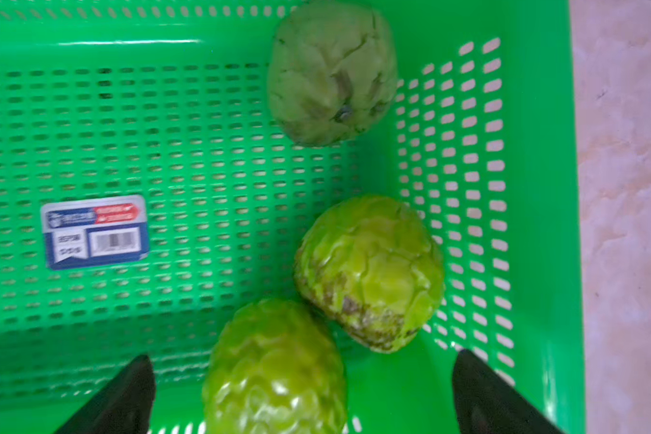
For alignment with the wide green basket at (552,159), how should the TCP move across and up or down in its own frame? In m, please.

right 0.089 m, up 0.047 m

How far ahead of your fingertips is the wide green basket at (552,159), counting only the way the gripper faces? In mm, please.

45 mm

